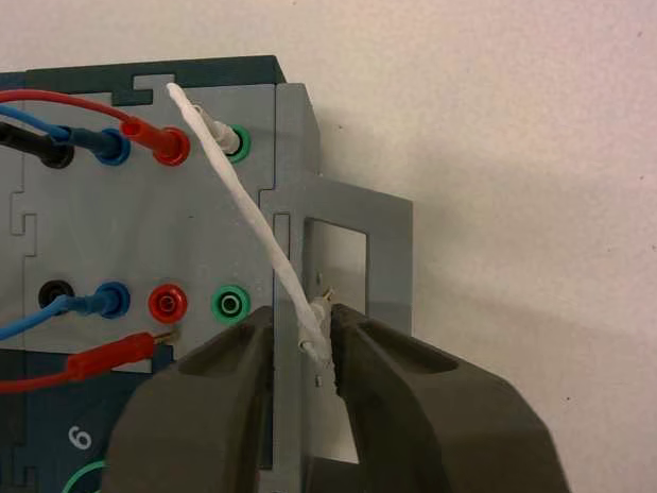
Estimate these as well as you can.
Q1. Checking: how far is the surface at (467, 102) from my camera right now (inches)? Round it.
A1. 9 inches.

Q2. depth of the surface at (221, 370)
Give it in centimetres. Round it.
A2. 9 centimetres.

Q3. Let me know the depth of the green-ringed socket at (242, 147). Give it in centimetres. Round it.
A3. 16 centimetres.

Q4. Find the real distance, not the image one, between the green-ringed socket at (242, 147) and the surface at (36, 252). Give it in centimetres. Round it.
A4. 9 centimetres.

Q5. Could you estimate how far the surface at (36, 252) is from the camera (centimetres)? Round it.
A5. 16 centimetres.

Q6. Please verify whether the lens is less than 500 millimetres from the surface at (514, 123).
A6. Yes.

